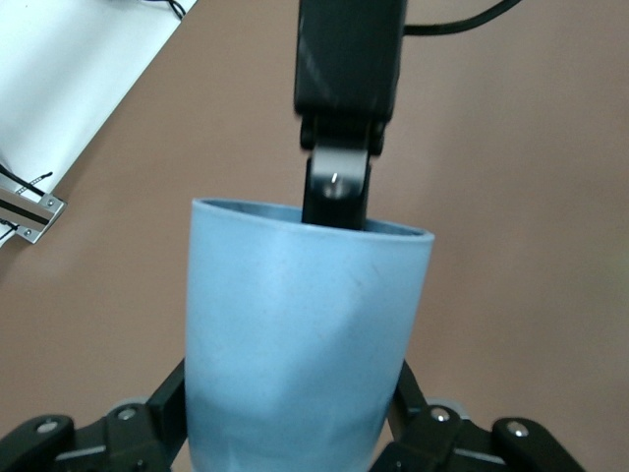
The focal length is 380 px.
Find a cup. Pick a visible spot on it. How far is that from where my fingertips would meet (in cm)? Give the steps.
Where the fingertips would meet: at (293, 384), depth ≈ 16.4 cm
Cup: at (302, 309), depth ≈ 9.8 cm
Forward = object depth - fingertip depth = 9.8 - 16.4 = -6.6 cm
Right of the fingertips ≈ 0.6 cm
Down from the fingertips ≈ -4.4 cm
Total distance = √(forward² + right² + down²) = √((-6.6)² + 0.6² + (-4.4)²) = 8.0 cm
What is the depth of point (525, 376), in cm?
54.8
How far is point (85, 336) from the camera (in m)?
0.575
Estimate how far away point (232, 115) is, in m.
0.663
